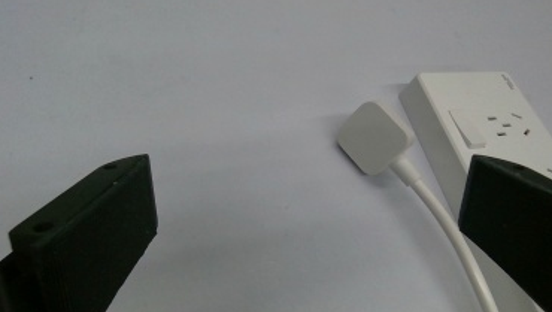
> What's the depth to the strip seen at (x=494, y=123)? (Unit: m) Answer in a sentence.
The distance from the camera to the strip seen at (x=494, y=123) is 0.212 m.
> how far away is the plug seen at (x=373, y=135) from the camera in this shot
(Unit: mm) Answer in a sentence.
The camera sees the plug seen at (x=373, y=135) at a depth of 187 mm.
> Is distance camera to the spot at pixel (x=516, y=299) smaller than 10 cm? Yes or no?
No
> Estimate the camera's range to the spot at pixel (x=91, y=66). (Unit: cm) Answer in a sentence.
The spot at pixel (x=91, y=66) is at a depth of 20.2 cm.
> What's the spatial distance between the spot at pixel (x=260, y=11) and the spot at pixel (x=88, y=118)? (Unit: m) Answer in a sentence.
The spot at pixel (x=260, y=11) and the spot at pixel (x=88, y=118) are 0.149 m apart.
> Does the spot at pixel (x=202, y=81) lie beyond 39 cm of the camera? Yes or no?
No
